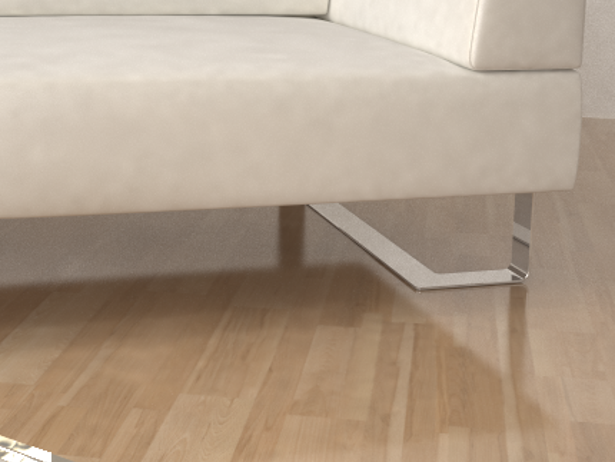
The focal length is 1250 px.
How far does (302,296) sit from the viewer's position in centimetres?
199

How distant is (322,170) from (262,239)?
0.54m

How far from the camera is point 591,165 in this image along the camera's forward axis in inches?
118

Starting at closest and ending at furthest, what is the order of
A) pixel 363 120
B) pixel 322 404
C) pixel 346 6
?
pixel 322 404, pixel 363 120, pixel 346 6

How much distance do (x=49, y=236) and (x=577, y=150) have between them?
37.7 inches

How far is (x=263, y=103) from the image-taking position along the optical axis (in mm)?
1717

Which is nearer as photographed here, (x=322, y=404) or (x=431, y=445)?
(x=431, y=445)

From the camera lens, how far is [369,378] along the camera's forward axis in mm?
1675

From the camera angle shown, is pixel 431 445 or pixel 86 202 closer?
pixel 431 445

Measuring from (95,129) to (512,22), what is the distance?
622mm

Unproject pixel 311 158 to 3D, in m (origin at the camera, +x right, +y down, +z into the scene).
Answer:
(0.00, -0.10, 1.76)

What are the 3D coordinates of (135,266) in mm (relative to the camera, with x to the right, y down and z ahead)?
(-288, 58, 2109)

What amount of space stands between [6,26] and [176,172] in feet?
1.57

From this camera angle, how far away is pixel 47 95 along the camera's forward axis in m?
1.63

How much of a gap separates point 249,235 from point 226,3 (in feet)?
1.41

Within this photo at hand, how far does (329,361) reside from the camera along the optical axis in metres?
1.73

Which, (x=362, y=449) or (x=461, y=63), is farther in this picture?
(x=461, y=63)

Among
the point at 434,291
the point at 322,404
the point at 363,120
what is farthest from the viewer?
the point at 434,291

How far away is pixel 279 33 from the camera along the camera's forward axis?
199cm

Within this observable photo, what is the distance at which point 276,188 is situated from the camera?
1.76 metres

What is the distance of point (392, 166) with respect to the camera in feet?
5.91

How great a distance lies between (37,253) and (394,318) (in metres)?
0.65

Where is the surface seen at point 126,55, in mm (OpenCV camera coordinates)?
(-254, -247, 1739)
